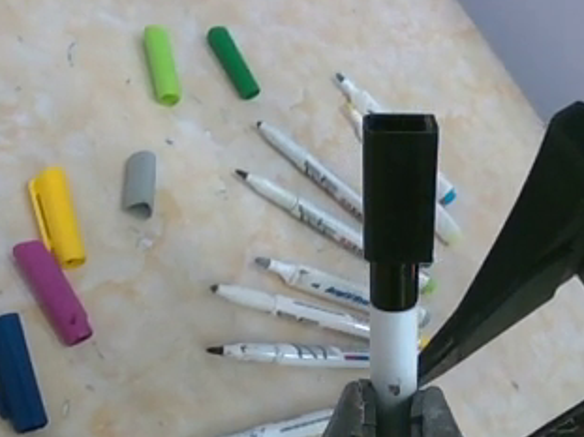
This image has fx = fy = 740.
Q: How wide is the black pen cap at pixel (399, 139), so I know how far to open the claw (millimetres)? Return JSON.
A: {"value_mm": 12}
Q: Estimate the real-world distance between the purple cap at pixel (57, 299) and the grey cap at pixel (141, 167). Give it in millimetres. Return JSON.
A: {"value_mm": 82}
Q: What is the true length of the black pen cap at pixel (399, 139), not its size in pixels (millimetres)? Return JSON.
A: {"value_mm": 25}
Q: Where along the depth axis is the white pen at pixel (303, 210), counting from the camera (millimetres)? Return JSON.
A: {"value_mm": 389}
